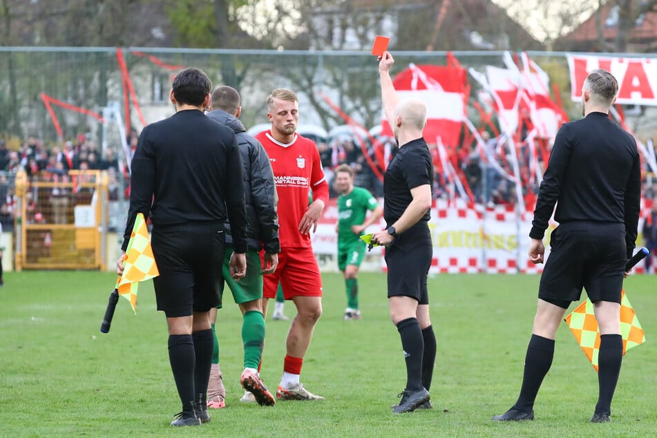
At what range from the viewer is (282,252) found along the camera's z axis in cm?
1362

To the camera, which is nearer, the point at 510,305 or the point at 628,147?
the point at 628,147

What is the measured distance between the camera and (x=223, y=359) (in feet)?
58.1

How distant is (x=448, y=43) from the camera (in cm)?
7425

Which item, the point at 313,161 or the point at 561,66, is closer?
the point at 313,161

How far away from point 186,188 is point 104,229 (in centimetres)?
3411

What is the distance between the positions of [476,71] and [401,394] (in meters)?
33.1

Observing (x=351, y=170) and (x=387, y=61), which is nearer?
(x=387, y=61)

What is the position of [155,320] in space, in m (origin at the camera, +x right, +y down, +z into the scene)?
(-2.12, 1.25, 24.50)

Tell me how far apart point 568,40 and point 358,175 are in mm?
25629

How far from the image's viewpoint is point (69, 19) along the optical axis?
6681 centimetres

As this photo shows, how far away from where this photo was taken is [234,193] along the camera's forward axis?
11.1 m

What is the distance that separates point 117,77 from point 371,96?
5.78 meters

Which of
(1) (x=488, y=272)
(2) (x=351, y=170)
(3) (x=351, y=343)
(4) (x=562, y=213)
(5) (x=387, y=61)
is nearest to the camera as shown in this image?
(4) (x=562, y=213)

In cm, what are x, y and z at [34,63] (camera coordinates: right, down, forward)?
(-659, -347, 4481)

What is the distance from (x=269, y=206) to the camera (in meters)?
12.5

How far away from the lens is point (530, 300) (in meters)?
31.5

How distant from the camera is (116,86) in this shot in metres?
44.5

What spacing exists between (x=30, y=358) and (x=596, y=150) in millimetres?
7394

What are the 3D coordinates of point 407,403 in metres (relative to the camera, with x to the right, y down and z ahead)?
(0.48, 1.11, 11.99)

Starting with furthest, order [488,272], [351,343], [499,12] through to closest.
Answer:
1. [499,12]
2. [488,272]
3. [351,343]

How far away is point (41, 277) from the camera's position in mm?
40344

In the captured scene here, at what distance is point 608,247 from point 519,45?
191 feet
